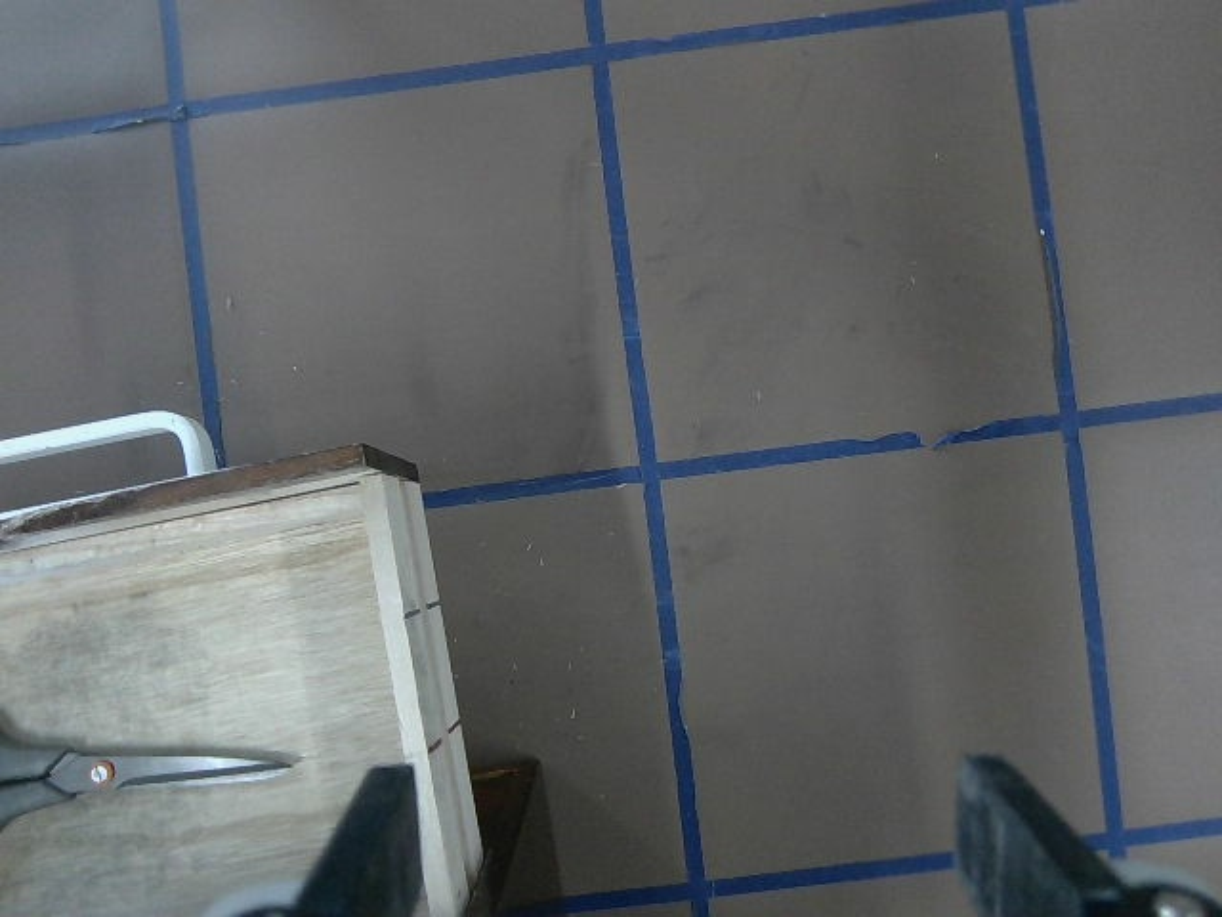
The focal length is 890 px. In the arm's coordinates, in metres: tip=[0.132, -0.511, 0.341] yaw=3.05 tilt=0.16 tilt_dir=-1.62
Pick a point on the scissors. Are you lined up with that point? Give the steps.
Scissors: pixel (41, 774)
Going straight down, the gripper lands at: (649, 600)
Gap right in the image: about -0.267 m
Gap up in the image: about -0.058 m
Image right, in the arm's axes = (cos(yaw), sin(yaw)) = (cos(3.05), sin(3.05)) = (-0.996, 0.091)
Image up, in the arm's axes = (-sin(yaw), cos(yaw)) = (-0.091, -0.996)
Move = gap right * image right + gap up * image up = -0.267 * (-0.996, 0.091) + (-0.058) * (-0.091, -0.996) = (0.271, 0.033) m
Target = tip + move = (0.132, -0.511) + (0.271, 0.033) = (0.403, -0.478) m
Distance to move = sqrt(0.271^2 + 0.033^2) = 0.273 m
Lined up (within 0.02 m)? 0.273 >= 0.02, so no
